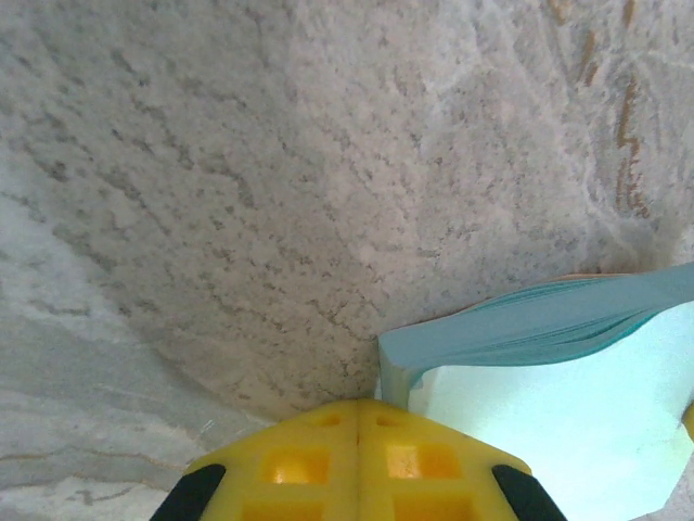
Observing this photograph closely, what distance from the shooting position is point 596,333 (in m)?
0.080

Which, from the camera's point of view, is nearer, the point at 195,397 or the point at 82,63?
the point at 82,63

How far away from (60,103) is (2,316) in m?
0.031

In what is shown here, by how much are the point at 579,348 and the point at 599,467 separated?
0.046 metres

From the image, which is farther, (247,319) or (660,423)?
(660,423)

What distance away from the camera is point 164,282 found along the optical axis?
0.064m

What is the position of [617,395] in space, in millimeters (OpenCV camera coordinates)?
(57, 29, 90)

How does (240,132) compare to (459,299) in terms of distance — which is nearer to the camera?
(240,132)

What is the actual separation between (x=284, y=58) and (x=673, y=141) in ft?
0.270

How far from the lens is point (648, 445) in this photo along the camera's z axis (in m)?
0.103

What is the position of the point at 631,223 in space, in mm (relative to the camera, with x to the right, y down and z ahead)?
(63, -9, 95)

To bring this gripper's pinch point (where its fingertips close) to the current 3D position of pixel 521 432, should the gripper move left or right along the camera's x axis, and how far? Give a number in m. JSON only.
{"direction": "right", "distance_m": 0.034}

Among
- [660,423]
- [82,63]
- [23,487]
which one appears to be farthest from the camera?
[660,423]

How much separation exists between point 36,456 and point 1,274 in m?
0.034

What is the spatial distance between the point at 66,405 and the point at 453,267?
71 mm

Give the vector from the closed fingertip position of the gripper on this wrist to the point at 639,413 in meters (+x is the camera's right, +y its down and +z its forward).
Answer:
(0.064, -0.001, 0.003)

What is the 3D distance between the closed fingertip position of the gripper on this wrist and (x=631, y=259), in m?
0.075

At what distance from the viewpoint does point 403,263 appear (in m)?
0.078

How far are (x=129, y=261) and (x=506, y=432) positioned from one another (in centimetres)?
7.7

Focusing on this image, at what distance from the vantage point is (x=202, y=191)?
6.0 cm

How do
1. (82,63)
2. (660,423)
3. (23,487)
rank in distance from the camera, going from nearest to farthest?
(82,63) < (23,487) < (660,423)

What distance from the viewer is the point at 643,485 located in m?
0.112

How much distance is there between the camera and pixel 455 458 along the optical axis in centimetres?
6.6

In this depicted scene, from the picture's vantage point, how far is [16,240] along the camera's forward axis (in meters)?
0.055

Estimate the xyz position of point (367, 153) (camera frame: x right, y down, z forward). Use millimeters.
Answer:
(2, -17, 66)

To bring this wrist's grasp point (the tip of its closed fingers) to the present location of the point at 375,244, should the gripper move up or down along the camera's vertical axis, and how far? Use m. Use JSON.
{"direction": "up", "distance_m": 0.038}

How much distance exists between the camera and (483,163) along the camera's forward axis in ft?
0.243
